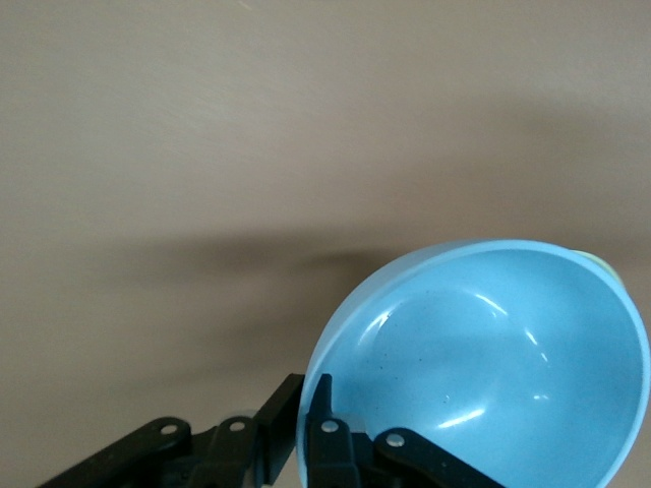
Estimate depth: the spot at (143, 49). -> 244 mm.
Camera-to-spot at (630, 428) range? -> 134 mm.
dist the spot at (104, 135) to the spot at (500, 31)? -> 289 mm.
